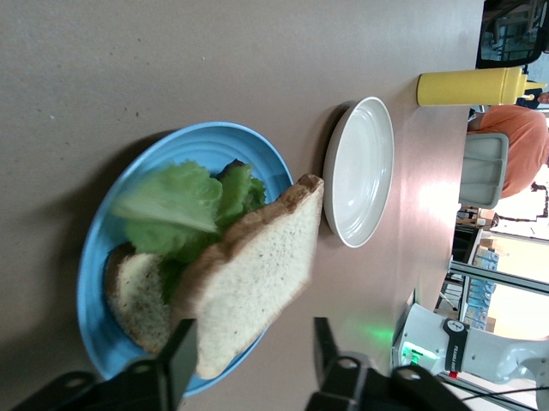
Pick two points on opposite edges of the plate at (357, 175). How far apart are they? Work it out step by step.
Real size ≈ 19.6 cm
Edges: (349, 246), (365, 98)
Size in the image = √((365 - 349)² + (246 - 98)²) = 149 px
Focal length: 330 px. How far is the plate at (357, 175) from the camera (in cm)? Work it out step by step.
Distance = focal length · real size / size in the image = 330 · 19.6 / 149 = 43.4 cm
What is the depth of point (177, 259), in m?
0.22
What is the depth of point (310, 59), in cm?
34.5
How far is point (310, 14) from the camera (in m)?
0.33
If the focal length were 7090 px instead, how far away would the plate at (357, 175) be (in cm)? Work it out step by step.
Distance = focal length · real size / size in the image = 7090 · 19.6 / 149 = 932.6 cm
